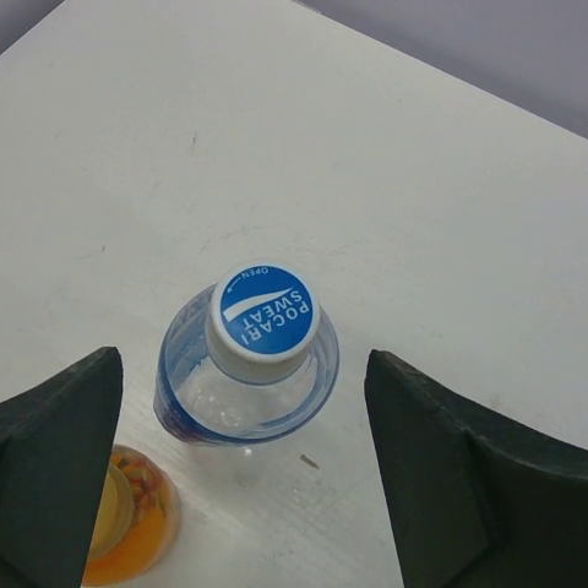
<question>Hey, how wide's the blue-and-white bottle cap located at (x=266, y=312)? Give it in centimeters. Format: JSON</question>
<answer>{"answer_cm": 2.8}</answer>
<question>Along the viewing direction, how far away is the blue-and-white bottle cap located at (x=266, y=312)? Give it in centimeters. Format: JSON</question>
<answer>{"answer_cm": 13.8}</answer>
